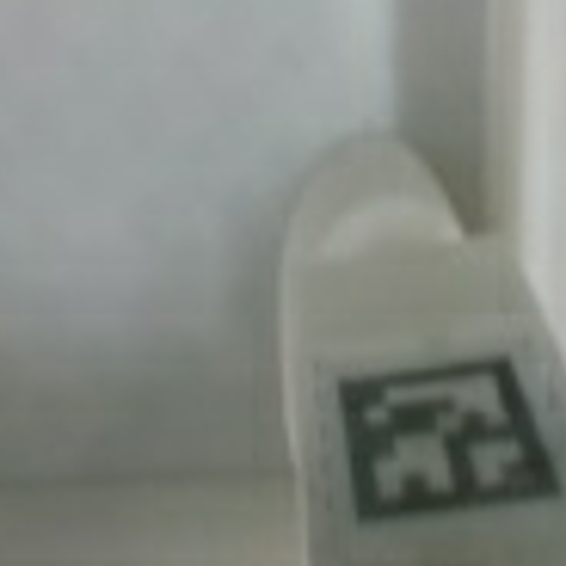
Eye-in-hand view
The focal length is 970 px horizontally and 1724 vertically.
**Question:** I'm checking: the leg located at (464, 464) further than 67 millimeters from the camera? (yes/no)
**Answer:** yes

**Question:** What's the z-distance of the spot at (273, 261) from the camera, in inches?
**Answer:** 6.7

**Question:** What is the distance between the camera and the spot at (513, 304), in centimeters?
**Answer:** 12.2

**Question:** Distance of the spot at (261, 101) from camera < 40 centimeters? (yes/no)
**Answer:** yes

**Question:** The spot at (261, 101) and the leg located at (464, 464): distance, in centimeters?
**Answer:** 7.5

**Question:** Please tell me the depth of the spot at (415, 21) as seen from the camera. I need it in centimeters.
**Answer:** 16.5

